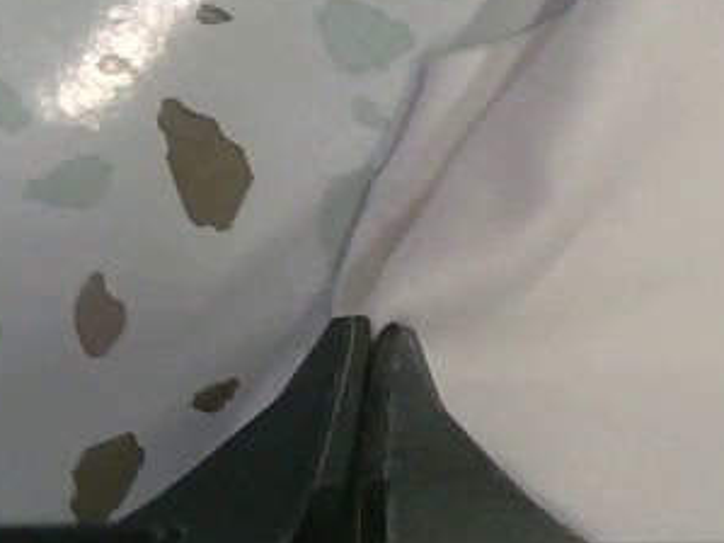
Are the camera and the surface at <543, 306> separated by more than 38 centimetres?
No
What is the distance between the surface at <156, 78> and the surface at <543, 306>, measured point to point? Answer in cm. Roughly is fine. Spell it out.
Eight centimetres
distance camera the surface at <669, 185>
Answer in cm. Roughly is fine. Spell it out.
Eighteen centimetres
Tell me the distance from the camera to the surface at <710, 86>. Answer in cm. Roughly is fine. Spell it out.
Eighteen centimetres
Say the depth of the surface at <156, 78>. Answer in cm. Roughly is fine. Spell it out.
Seventeen centimetres
I'd like the distance from the camera to the surface at <146, 124>. Answer in cm. Roughly is fine. Spell it out.
Seventeen centimetres
In this picture, how far from the camera is the surface at <502, 430>? Answer in cm. Roughly is fine. Spell it out.
Eighteen centimetres
